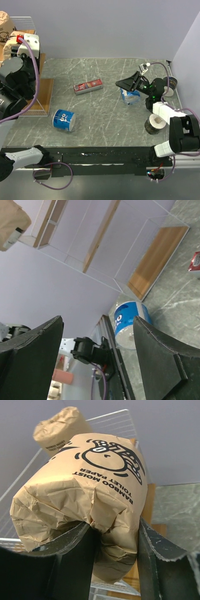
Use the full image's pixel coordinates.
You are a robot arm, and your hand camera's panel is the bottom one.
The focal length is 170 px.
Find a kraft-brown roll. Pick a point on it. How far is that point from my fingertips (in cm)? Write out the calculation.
Where the fingertips would meet: pixel (116, 517), depth ≈ 14.9 cm
Kraft-brown roll: pixel (86, 492), depth ≈ 10.1 cm
Forward = object depth − fingertip depth = 10.1 − 14.9 = -4.8 cm
Right of the fingertips ≈ -1.6 cm
Down from the fingertips ≈ -2.0 cm
Distance = √(forward² + right² + down²) = √((-4.8)² + (-1.6)² + (-2.0)²) = 5.4 cm
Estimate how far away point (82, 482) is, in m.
0.100
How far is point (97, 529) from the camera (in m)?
0.112
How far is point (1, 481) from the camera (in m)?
0.362
